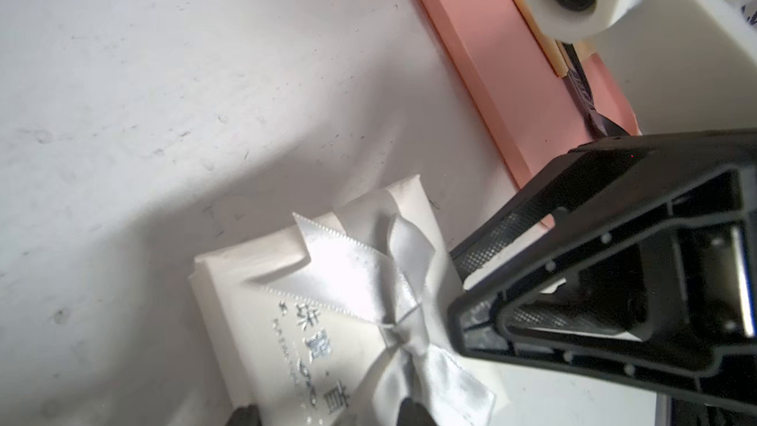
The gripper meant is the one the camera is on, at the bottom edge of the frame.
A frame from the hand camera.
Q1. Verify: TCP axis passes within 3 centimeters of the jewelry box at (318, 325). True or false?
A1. True.

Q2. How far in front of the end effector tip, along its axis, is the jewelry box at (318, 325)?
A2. Around 1.4 centimeters.

